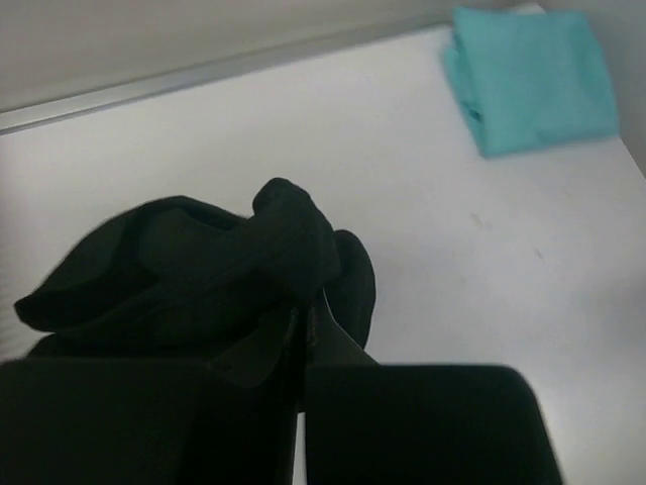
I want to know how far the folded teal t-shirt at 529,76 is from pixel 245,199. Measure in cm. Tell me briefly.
~43.5cm

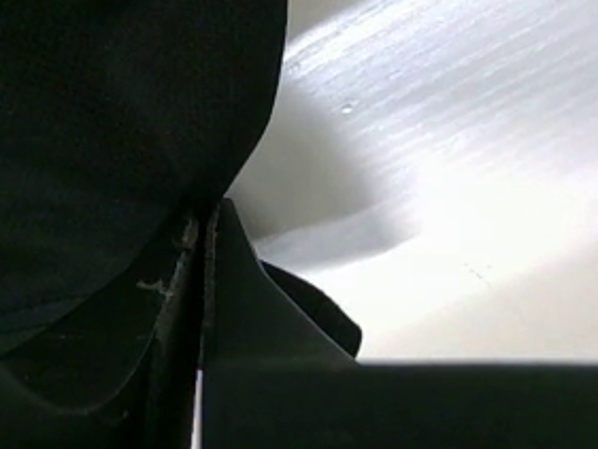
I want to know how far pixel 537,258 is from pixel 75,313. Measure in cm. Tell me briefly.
~12.4cm

